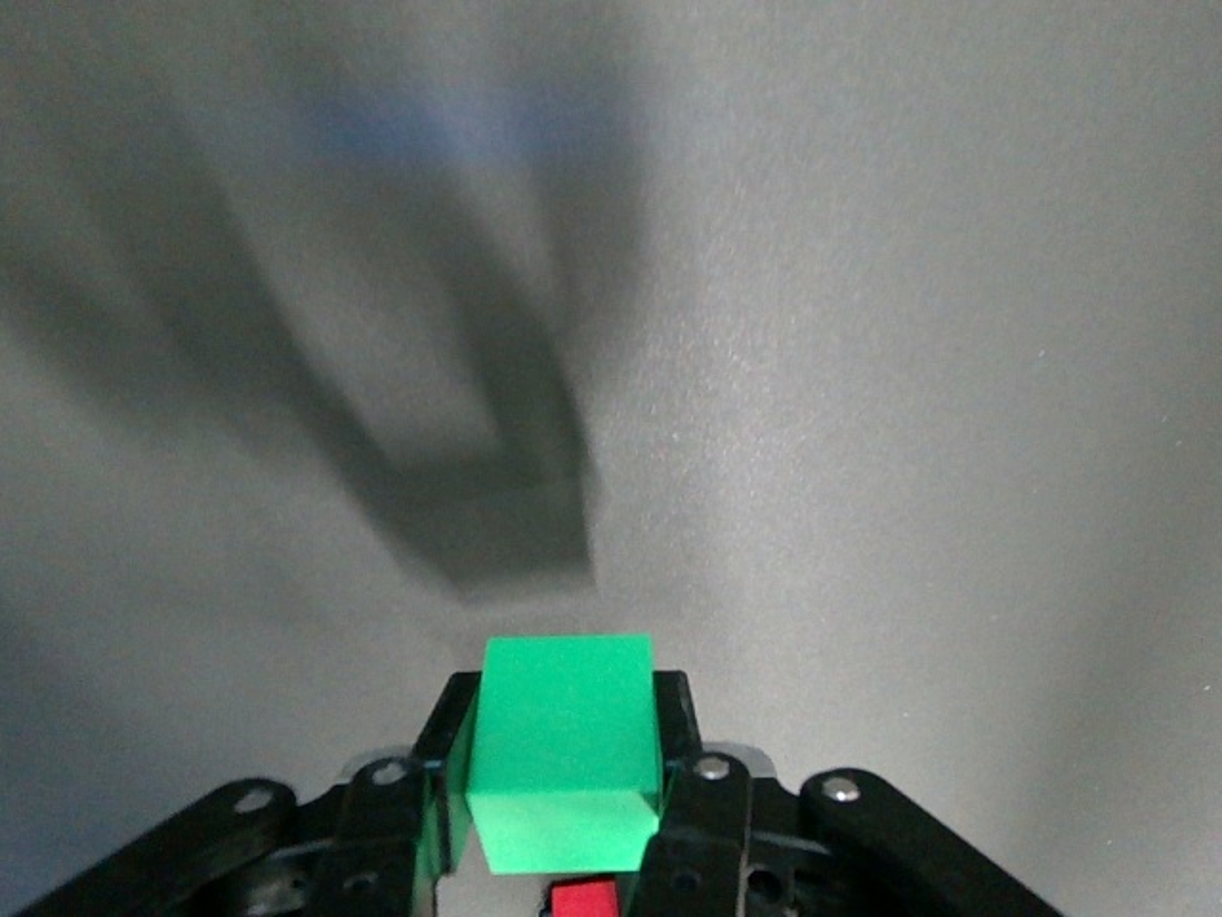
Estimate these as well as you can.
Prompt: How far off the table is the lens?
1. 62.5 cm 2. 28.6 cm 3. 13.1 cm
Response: 3

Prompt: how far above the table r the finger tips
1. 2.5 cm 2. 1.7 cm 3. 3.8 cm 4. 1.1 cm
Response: 3

